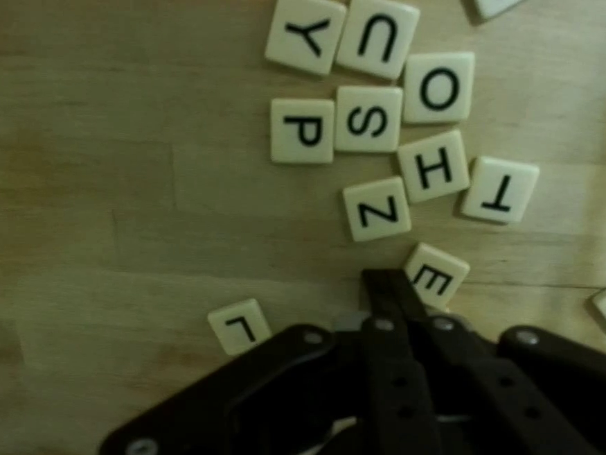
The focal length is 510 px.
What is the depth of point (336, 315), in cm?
18.2
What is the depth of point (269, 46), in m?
0.141
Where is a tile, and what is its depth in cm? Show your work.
Location: (505, 179)
Opposite edges: (471, 184), (531, 196)
Size in pixels = sqrt((531 - 471)^2 + (196 - 184)^2) = 61 px
Physical size: about 1.9 cm
Distance = focal length * physical size / size in pixels = 510 * 1.9 / 61 = 15.9 cm
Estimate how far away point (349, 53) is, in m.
0.140
